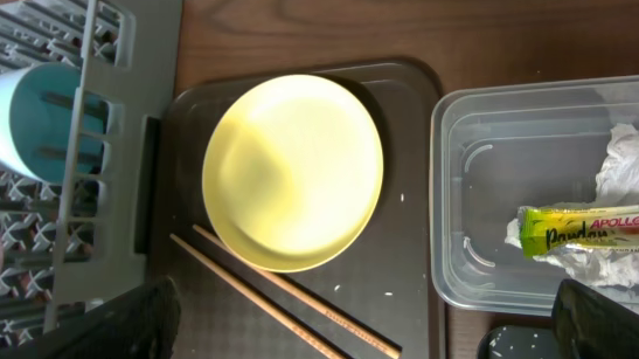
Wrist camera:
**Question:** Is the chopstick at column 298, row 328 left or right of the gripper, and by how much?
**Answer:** Just about 5.9 cm left.

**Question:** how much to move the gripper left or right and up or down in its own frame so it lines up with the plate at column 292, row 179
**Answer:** The gripper should go 6.9 cm left and 9.0 cm down.

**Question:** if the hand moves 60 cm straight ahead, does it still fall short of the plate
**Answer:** no

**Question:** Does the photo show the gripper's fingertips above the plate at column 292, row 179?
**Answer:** No.

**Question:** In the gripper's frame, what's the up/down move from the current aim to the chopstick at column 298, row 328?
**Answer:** Nudge it 20.3 cm down.

